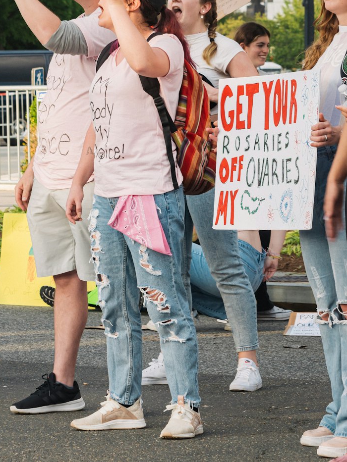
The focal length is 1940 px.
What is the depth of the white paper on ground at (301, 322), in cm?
1175.0
